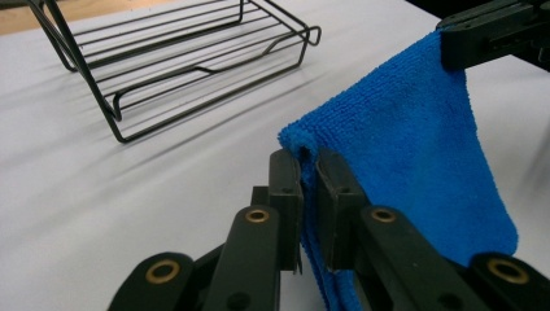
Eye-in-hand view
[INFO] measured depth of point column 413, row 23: 16.5in.
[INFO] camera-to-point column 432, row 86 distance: 6.0in.
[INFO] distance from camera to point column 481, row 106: 12.2in.
